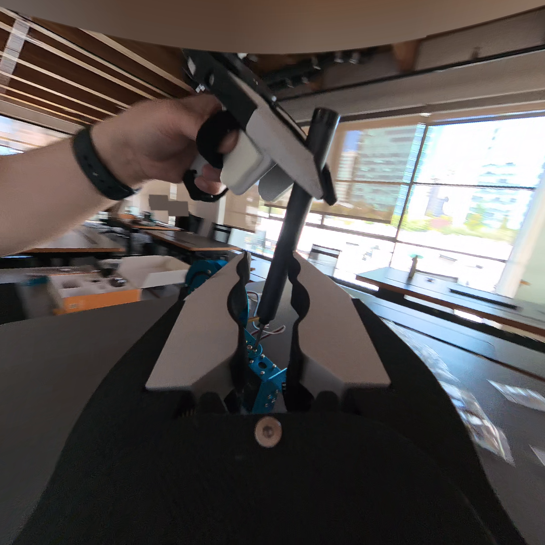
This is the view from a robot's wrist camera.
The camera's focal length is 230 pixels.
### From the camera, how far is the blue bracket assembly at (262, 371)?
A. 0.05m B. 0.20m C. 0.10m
B.

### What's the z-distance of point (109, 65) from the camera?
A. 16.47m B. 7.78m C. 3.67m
C.

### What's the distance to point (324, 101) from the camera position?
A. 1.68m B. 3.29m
B.

